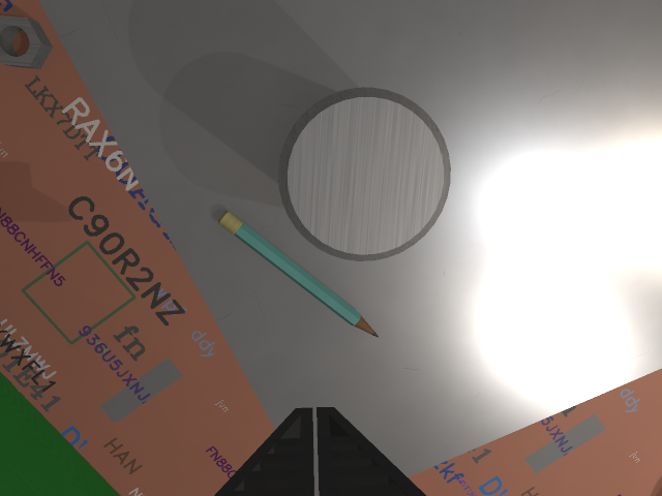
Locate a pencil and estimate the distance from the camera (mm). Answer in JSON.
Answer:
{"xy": [294, 272], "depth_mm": 332}

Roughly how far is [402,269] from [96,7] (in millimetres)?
241

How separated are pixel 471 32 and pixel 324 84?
3.65 inches

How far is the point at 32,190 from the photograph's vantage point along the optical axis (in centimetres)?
32.3

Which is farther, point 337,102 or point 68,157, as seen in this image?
point 68,157

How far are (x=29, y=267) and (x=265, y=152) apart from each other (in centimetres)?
16.7

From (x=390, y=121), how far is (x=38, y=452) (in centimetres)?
65.8

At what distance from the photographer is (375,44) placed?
31.3cm

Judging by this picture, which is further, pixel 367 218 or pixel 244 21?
pixel 244 21

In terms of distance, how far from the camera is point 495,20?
1.025 ft

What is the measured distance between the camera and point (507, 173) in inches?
13.13

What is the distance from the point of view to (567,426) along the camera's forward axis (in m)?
0.377

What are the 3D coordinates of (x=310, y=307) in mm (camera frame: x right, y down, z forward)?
(-13, 39, 348)

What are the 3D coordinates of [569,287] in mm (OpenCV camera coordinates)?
(160, 27, 353)

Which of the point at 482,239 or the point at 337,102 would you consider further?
the point at 482,239

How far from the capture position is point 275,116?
0.319 m

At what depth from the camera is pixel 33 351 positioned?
347 millimetres

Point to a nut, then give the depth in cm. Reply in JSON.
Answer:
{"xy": [35, 42], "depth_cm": 29.2}

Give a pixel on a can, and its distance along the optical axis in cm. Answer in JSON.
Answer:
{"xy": [364, 174], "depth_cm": 22.0}

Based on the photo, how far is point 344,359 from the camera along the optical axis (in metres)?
0.357
